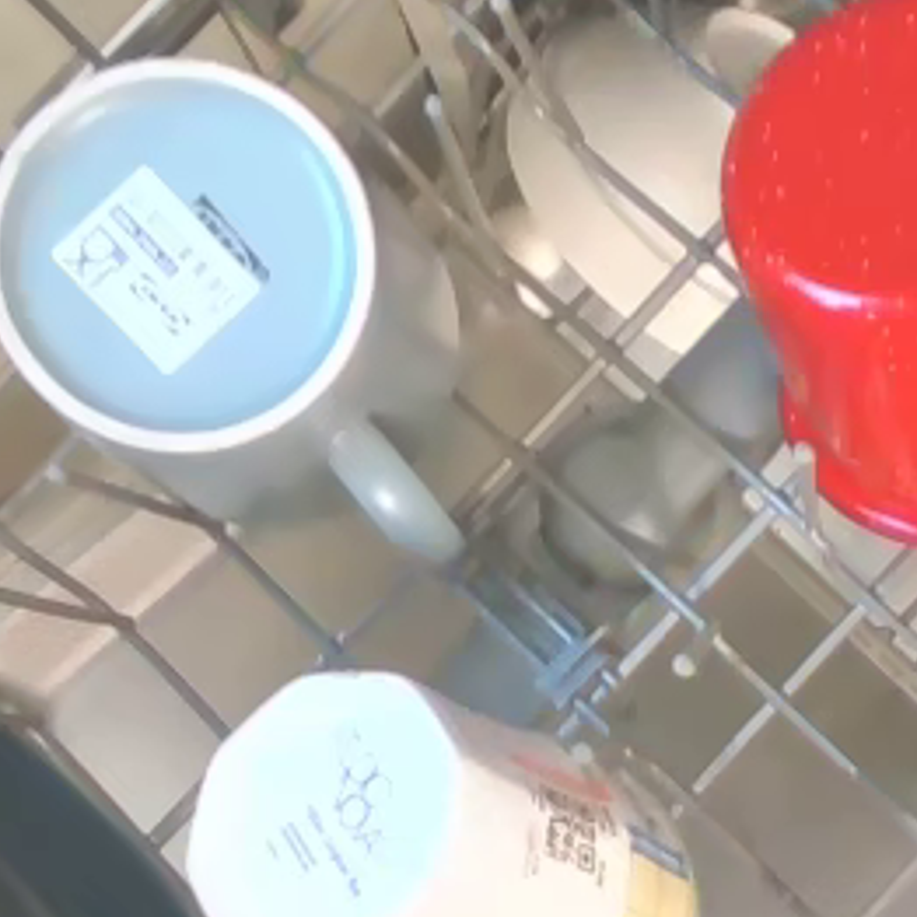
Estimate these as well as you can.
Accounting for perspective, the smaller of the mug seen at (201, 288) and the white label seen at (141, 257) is the white label.
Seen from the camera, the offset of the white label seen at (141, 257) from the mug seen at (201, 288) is 1.1 centimetres to the left, 0.6 centimetres up and 0.0 centimetres back.
